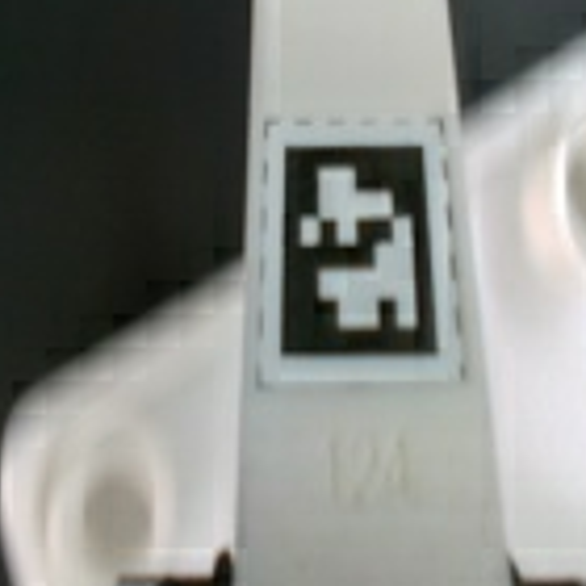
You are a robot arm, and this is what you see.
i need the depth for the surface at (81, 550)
Roughly 20.8 centimeters

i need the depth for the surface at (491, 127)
Roughly 23.1 centimeters

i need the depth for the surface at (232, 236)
Roughly 22.6 centimeters

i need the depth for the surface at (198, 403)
Roughly 22.3 centimeters

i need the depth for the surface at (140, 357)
Roughly 22.1 centimeters

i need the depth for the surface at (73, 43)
Roughly 22.4 centimeters

